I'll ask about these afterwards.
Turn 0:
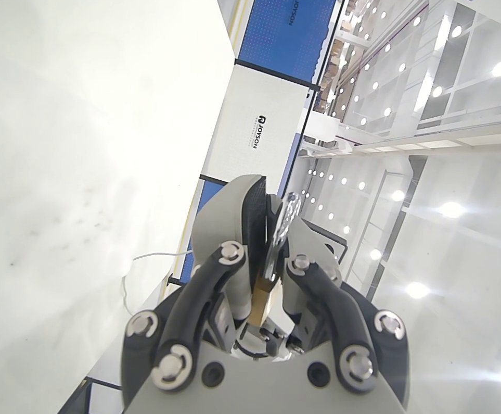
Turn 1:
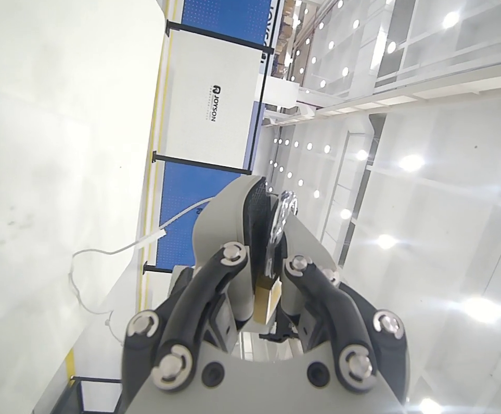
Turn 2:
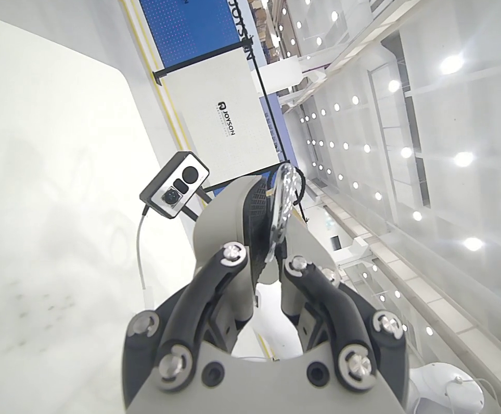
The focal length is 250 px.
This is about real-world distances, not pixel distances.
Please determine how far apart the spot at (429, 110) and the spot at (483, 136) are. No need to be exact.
About 6 feet.
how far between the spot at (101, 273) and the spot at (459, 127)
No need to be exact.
About 26 feet.
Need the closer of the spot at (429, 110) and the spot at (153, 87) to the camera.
The spot at (153, 87).
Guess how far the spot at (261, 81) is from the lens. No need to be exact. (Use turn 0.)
About 10 feet.
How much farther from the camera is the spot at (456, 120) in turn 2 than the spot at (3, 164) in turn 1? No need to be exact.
18 feet.
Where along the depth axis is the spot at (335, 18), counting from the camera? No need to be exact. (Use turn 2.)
About 26 feet.
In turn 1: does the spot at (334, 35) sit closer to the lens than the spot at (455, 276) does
Nope.
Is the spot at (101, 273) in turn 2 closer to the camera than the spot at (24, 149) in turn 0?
Nope.
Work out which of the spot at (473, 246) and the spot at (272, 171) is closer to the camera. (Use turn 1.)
The spot at (473, 246).
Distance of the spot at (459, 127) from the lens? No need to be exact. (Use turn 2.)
About 19 feet.
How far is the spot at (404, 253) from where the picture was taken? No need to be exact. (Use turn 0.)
About 25 feet.
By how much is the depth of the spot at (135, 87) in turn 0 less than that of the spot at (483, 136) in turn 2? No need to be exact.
16 feet.
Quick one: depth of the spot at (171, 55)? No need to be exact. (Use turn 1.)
About 9 feet.
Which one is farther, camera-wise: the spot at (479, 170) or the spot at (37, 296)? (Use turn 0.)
The spot at (479, 170).
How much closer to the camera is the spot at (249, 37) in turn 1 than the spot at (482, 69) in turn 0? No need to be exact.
8 feet.
